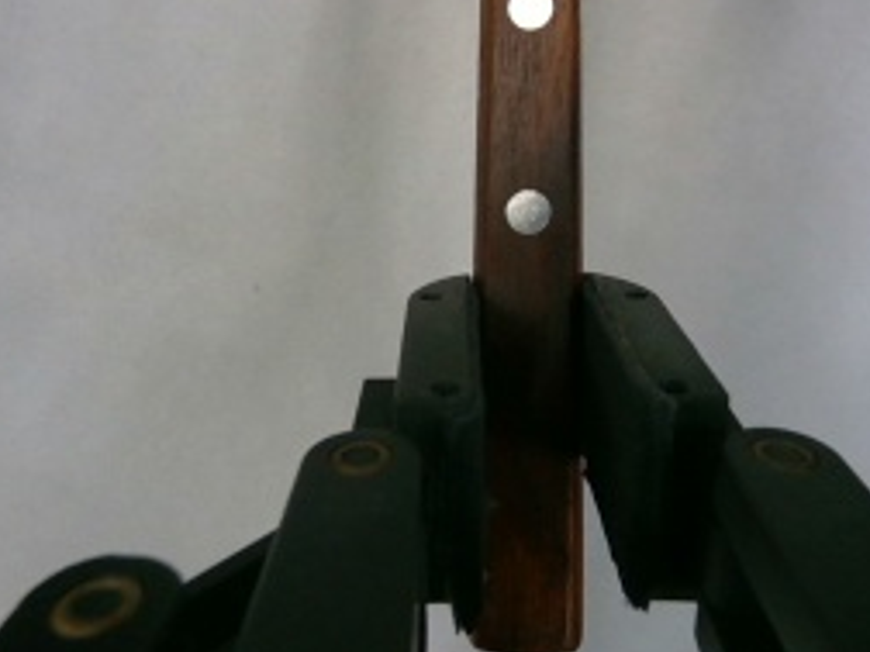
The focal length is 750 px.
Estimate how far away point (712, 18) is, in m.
0.151
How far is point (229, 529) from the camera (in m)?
0.146
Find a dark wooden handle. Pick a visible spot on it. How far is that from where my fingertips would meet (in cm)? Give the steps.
Where the fingertips would meet: at (529, 336), depth ≈ 11.4 cm
Dark wooden handle: at (529, 263), depth ≈ 9.4 cm
Forward = object depth - fingertip depth = 9.4 - 11.4 = -2.0 cm
Right of the fingertips ≈ -0.2 cm
Down from the fingertips ≈ -1.0 cm
Total distance = √(forward² + right² + down²) = √((-2.0)² + (-0.2)² + (-1.0)²) = 2.2 cm
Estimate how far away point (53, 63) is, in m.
0.139
